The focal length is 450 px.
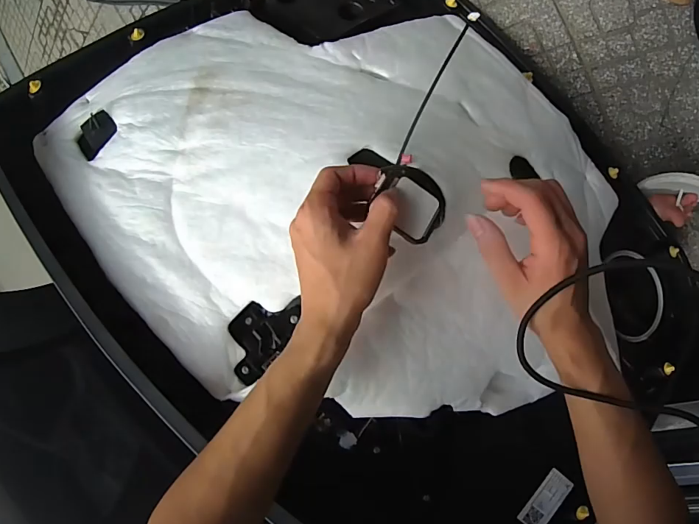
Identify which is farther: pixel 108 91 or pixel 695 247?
pixel 695 247

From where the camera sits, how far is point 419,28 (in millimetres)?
503

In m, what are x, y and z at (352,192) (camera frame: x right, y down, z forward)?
(0.002, -0.057, 0.365)

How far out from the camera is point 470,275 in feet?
1.314

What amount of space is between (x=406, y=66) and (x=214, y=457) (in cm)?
42.9

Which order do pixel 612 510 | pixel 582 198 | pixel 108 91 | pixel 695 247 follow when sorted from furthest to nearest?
pixel 695 247, pixel 582 198, pixel 108 91, pixel 612 510

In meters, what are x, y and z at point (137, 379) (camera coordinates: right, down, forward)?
(-0.192, 0.101, 0.361)

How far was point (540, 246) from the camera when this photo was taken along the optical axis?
28.8 centimetres

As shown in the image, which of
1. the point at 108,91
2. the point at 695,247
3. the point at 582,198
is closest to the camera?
the point at 108,91

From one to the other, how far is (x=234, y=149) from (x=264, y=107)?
5.1cm

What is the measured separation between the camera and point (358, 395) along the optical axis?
38.2 centimetres

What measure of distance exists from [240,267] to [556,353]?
0.283 metres

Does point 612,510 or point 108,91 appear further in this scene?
point 108,91

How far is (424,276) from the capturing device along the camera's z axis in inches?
15.58

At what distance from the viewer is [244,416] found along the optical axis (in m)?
0.291

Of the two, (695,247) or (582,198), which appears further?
(695,247)

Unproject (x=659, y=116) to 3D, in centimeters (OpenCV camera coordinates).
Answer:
(47.8, -23.8, 56.3)

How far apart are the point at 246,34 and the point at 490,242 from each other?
370mm

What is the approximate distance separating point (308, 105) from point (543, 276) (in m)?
0.280

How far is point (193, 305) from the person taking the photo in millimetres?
409

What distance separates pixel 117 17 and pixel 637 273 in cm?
141.0

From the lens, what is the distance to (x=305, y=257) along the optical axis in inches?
12.53

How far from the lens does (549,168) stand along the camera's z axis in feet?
1.632
